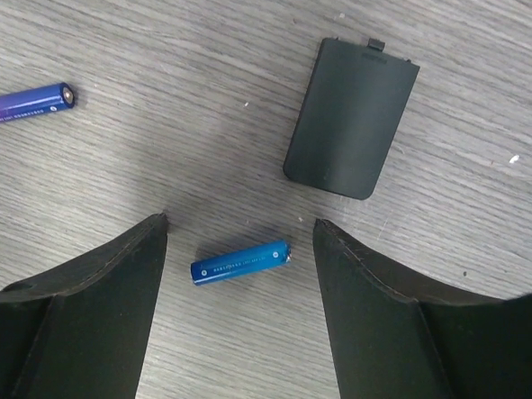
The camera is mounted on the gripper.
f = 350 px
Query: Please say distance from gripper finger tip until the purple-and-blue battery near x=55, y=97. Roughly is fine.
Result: around 3 inches
